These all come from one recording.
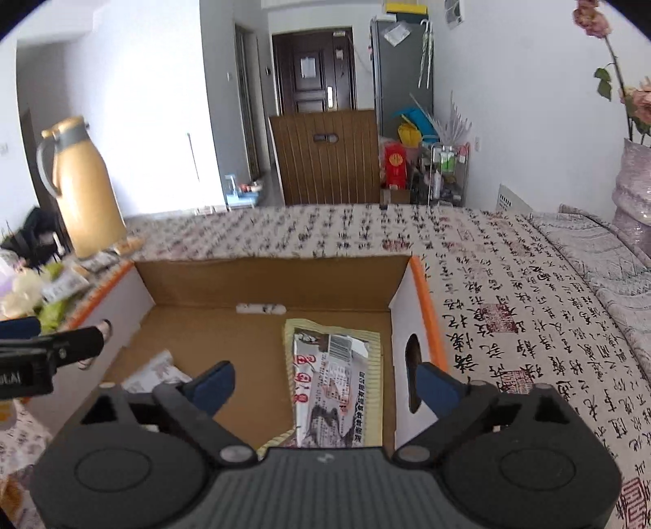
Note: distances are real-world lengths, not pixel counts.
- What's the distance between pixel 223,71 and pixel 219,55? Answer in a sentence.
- The real-world distance between pixel 223,71 and pixel 219,55 is approximately 0.19 metres.
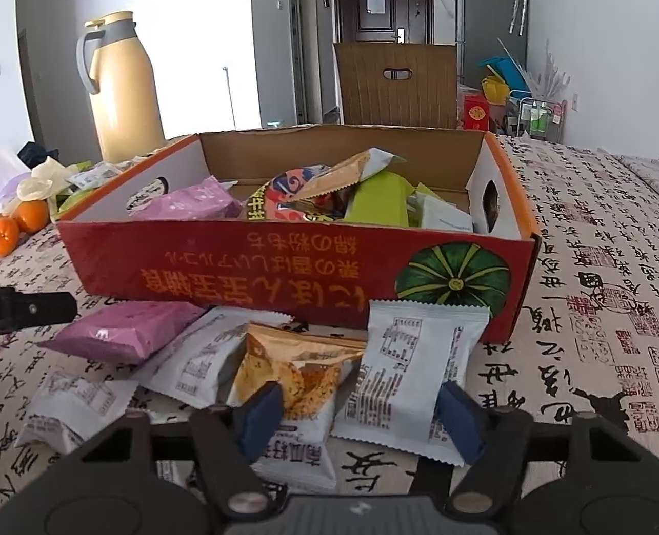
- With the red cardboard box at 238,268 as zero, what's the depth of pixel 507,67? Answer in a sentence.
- Subtracting the depth of the red cardboard box at 238,268 from that of pixel 507,67 gives 1.93 metres.
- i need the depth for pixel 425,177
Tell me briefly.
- Pixel 425,177 is at a depth of 0.38 metres.
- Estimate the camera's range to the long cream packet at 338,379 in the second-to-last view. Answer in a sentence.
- Along the camera's viewing axis, the long cream packet at 338,379 in the second-to-last view is 0.23 metres out.
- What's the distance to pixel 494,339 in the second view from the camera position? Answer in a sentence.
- The estimated depth of pixel 494,339 in the second view from the camera is 0.20 metres.
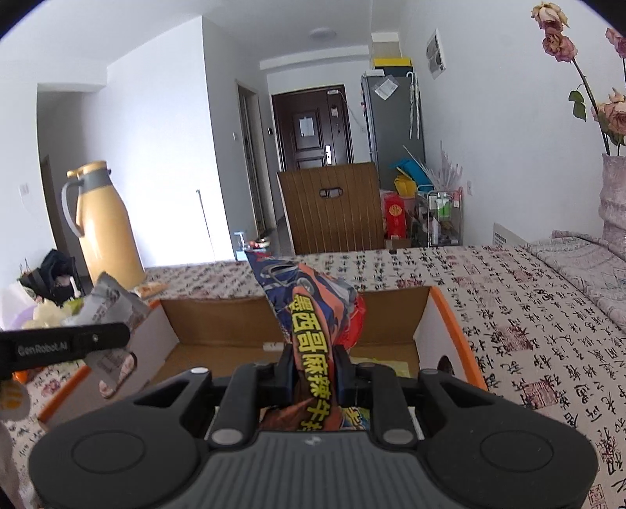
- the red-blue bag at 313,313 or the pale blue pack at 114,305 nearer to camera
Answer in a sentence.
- Checking the red-blue bag at 313,313 against the pale blue pack at 114,305, the one with less depth is the red-blue bag.
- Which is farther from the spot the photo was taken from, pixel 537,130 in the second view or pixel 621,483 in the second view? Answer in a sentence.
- In terms of distance to the camera, between pixel 537,130 in the second view and pixel 621,483 in the second view the larger belongs to pixel 537,130 in the second view.
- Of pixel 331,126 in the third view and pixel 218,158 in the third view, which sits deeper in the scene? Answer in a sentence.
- Depth comparison of pixel 331,126 in the third view and pixel 218,158 in the third view: the farther is pixel 331,126 in the third view.
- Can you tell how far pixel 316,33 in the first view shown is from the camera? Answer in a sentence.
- The camera is separated from pixel 316,33 in the first view shown by 3.18 metres.
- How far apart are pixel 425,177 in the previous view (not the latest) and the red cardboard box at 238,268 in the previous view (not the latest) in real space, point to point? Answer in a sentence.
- Pixel 425,177 in the previous view (not the latest) and the red cardboard box at 238,268 in the previous view (not the latest) are 0.24 metres apart.
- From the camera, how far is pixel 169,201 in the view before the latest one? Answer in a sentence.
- From the lens, pixel 169,201 in the view before the latest one is about 0.30 metres away.
